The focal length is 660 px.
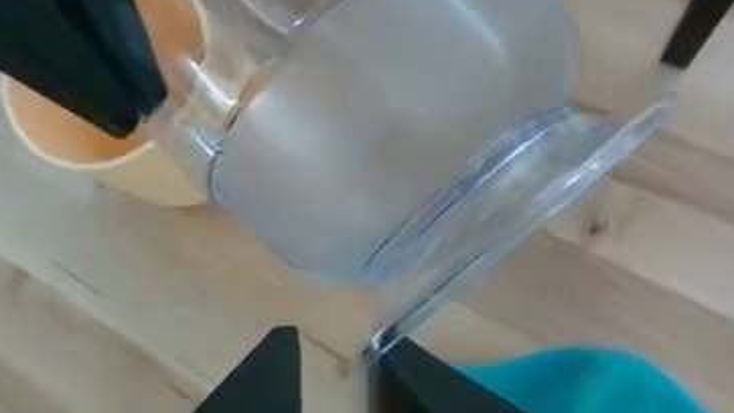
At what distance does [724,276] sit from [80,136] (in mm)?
262

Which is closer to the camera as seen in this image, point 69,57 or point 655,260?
point 69,57

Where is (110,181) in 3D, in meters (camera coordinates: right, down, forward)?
(-0.097, -0.010, 0.241)

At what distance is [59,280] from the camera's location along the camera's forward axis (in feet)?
1.04

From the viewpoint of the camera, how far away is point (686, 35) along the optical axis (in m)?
0.27

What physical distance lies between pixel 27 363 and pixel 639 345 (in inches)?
11.06

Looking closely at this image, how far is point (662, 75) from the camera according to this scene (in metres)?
0.29

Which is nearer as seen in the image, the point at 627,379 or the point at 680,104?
the point at 627,379

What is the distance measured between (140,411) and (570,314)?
196mm

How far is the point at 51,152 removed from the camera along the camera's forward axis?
23.2 cm

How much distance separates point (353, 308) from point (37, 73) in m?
0.20

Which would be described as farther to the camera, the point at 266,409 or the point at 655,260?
the point at 655,260

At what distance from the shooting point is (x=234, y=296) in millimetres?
302

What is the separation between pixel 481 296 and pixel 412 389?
205 millimetres

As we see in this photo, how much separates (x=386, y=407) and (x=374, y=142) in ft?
0.13

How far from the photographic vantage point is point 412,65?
0.322 feet

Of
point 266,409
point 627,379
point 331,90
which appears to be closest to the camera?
point 266,409

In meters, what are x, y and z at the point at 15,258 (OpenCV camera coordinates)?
(-0.183, 0.027, 0.324)

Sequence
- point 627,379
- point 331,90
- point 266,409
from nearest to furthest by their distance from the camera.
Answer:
point 266,409 → point 331,90 → point 627,379

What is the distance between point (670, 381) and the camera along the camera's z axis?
0.27 metres

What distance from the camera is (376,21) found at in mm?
98

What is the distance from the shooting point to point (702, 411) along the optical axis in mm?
263

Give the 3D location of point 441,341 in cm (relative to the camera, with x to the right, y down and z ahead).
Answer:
(3.0, 5.7, 28.3)
